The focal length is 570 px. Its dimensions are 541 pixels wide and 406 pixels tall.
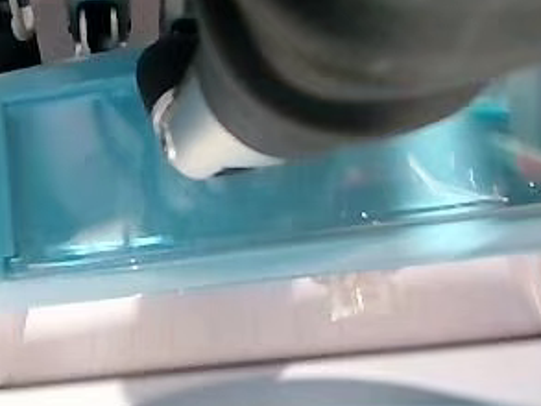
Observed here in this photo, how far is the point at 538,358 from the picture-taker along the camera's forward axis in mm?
428

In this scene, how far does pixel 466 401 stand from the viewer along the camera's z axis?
1.342ft

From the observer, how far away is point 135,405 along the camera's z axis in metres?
0.39

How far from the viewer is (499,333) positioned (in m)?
0.43

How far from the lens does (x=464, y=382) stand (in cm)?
41.4

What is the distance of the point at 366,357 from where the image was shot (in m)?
0.42
